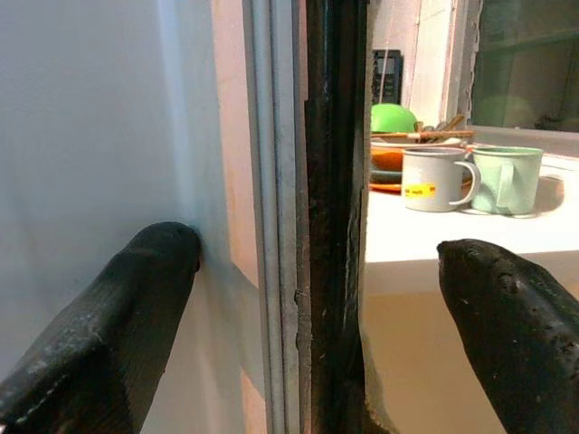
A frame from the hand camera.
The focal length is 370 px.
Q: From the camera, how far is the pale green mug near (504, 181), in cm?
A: 46.9
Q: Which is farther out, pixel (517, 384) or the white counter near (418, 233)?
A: white counter near (418, 233)
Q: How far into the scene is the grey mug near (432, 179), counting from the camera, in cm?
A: 49.1
